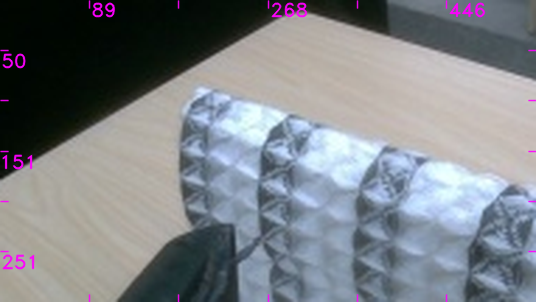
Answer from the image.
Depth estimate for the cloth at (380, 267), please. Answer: approx. 16.2cm
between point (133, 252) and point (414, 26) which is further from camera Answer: point (414, 26)
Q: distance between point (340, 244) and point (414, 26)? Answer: approx. 183.0cm
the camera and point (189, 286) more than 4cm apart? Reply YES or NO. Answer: YES
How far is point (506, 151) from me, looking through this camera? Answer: approx. 44.4cm
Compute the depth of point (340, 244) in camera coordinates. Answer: approx. 17.1cm
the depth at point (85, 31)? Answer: approx. 126.6cm
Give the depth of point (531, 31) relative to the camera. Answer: approx. 171.5cm
